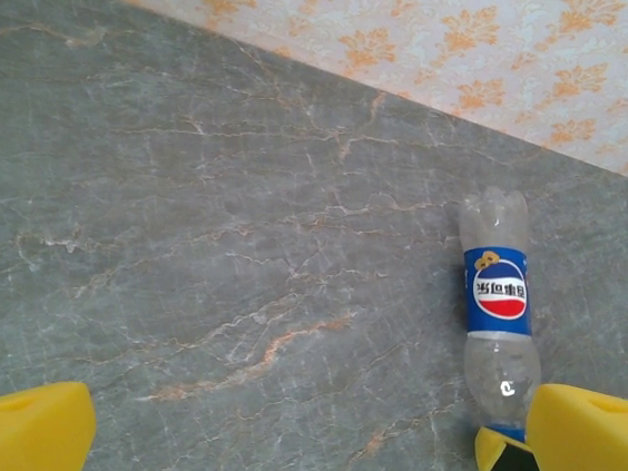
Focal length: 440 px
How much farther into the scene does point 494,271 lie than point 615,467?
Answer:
about 0.316 m
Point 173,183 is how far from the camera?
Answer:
about 0.340 m
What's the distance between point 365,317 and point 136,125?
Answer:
about 0.246 m
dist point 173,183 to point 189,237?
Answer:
about 0.046 m
